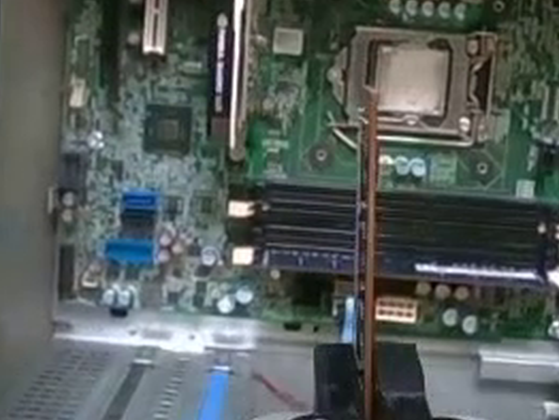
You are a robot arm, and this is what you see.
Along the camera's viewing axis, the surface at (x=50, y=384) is 36 cm out.
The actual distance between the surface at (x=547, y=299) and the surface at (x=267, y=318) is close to 13 cm.
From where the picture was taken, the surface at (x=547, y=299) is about 40 cm away.
